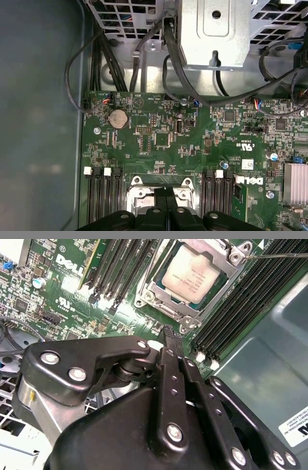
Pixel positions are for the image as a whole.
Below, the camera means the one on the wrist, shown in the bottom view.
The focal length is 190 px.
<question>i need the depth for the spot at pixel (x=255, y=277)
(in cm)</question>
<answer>17.9 cm or so.</answer>
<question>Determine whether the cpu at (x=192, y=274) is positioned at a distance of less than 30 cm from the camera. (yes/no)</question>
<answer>yes</answer>
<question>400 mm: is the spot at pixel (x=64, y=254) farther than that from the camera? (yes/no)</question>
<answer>no</answer>
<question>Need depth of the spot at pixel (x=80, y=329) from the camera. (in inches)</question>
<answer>8.2 in.</answer>
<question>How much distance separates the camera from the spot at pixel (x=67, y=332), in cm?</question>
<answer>About 21.1 cm.</answer>
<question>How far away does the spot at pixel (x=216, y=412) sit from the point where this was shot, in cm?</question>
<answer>The depth is 8.3 cm.</answer>
